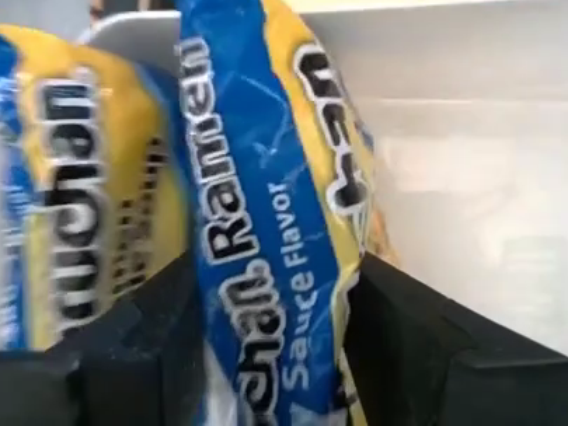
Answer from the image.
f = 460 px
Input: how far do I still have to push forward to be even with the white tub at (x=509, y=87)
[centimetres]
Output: Roughly 5.2 centimetres ahead of the tips.
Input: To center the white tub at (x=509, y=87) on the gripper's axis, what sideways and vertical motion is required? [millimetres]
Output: Move 81 millimetres right and 33 millimetres up.
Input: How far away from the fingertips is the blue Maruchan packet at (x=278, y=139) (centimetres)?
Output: roughly 3.9 centimetres
